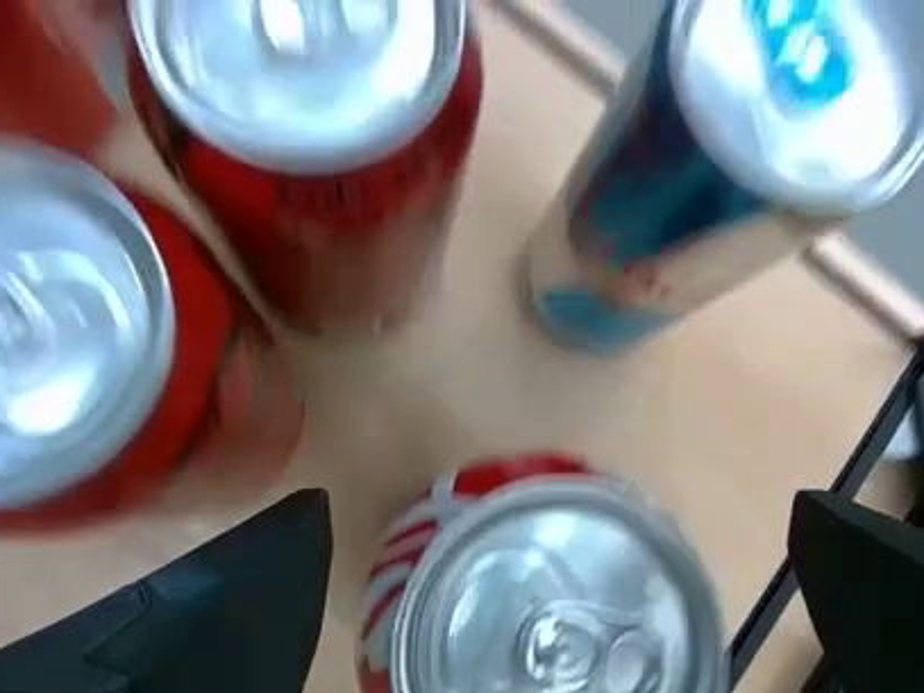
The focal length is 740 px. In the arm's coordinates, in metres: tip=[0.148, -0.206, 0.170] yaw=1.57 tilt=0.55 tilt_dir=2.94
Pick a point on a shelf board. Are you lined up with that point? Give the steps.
Shelf board: pixel (468, 389)
Spot straight below the gripper: (570, 529)
Offset right in the picture ≈ -0.009 m
Offset up in the picture ≈ 0.046 m
Picture right, in the arm's axes = (cos(yaw), sin(yaw)) = (cos(1.57), sin(1.57)) = (0.001, 1.000)
Picture up, in the arm's axes = (-sin(yaw), cos(yaw)) = (-1.000, 0.001)
Move = offset right × picture right + offset up × picture up = -0.009 × (0.001, 1.000) + 0.046 × (-1.000, 0.001) = (-0.046, -0.009) m
Goal = tip + move = (0.148, -0.206) + (-0.046, -0.009) = (0.102, -0.215) m
Distance to move = √((-0.046)² + (-0.009)²) = 0.047 m
Lined up (within 0.02 m)? 0.047 ≥ 0.02, so no
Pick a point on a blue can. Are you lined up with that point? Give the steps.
Blue can: pixel (766, 157)
Spot straight below the gripper: (570, 529)
Offset right in the picture ≈ 0.031 m
Offset up in the picture ≈ 0.061 m
Picture right, in the arm's axes = (cos(yaw), sin(yaw)) = (cos(1.57), sin(1.57)) = (0.001, 1.000)
Picture up, in the arm's axes = (-sin(yaw), cos(yaw)) = (-1.000, 0.001)
Move = offset right × picture right + offset up × picture up = 0.031 × (0.001, 1.000) + 0.061 × (-1.000, 0.001) = (-0.061, 0.031) m
Goal = tip + move = (0.148, -0.206) + (-0.061, 0.031) = (0.087, -0.175) m
Distance to move = √((-0.061)² + 0.031²) = 0.068 m
Lined up (within 0.02 m)? 0.068 ≥ 0.02, so no
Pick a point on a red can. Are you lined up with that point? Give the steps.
Red can: pixel (539, 637)
Spot straight below the gripper: (570, 529)
Offset right in the picture ≈ -0.006 m
Offset up in the picture ≈ -0.016 m
Picture right, in the arm's axes = (cos(yaw), sin(yaw)) = (cos(1.57), sin(1.57)) = (0.001, 1.000)
Picture up, in the arm's axes = (-sin(yaw), cos(yaw)) = (-1.000, 0.001)
Move = offset right × picture right + offset up × picture up = -0.006 × (0.001, 1.000) + (-0.016) × (-1.000, 0.001) = (0.016, -0.006) m
Goal = tip + move = (0.148, -0.206) + (0.016, -0.006) = (0.164, -0.212) m
Distance to move = √(0.016² + (-0.006)²) = 0.017 m
Lined up (within 0.02 m)? 0.017 < 0.02, so yes
